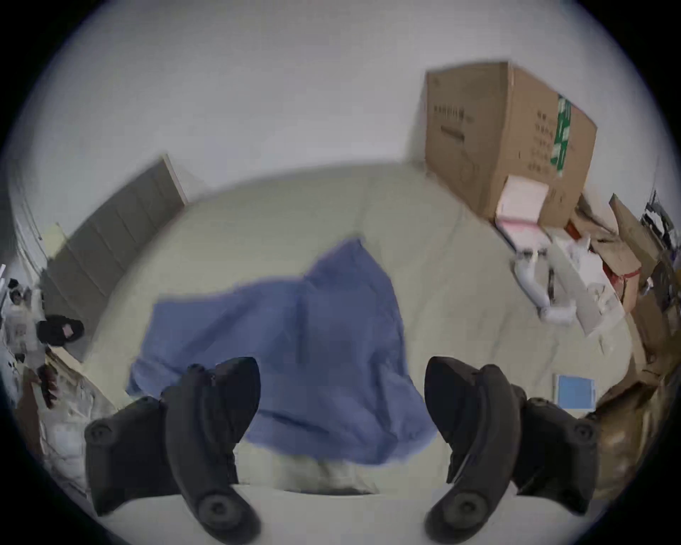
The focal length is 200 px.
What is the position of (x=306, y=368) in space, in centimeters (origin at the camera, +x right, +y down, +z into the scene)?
(-5.2, 14.7, 28.6)

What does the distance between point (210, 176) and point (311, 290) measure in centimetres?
112.1

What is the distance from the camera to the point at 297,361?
0.970 ft

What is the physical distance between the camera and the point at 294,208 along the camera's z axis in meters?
0.66

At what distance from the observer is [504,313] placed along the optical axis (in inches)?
12.17

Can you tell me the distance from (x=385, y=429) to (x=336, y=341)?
0.16 m

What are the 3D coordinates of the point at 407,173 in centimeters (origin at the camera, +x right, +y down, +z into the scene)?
(30.0, -44.7, 80.6)

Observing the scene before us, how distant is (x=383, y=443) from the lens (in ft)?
0.64

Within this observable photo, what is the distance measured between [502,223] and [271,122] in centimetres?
109.6

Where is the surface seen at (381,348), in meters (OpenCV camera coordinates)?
(0.064, 0.119, 0.298)

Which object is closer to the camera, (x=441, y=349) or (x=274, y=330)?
(x=441, y=349)

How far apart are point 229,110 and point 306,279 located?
103.0 cm

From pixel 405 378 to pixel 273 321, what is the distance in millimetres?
246

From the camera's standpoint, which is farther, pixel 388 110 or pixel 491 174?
pixel 388 110

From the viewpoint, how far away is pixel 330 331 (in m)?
0.33

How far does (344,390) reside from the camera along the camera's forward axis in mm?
254

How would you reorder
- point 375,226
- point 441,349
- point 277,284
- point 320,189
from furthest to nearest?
point 320,189
point 375,226
point 277,284
point 441,349

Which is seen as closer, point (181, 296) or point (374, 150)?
point (181, 296)

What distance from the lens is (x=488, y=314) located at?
0.32 metres

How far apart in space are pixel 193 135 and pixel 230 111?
0.28 metres

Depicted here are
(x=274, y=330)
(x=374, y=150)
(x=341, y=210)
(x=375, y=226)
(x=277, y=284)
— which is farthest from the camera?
(x=374, y=150)

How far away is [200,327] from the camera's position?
1.175ft

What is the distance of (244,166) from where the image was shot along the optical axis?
95.7cm
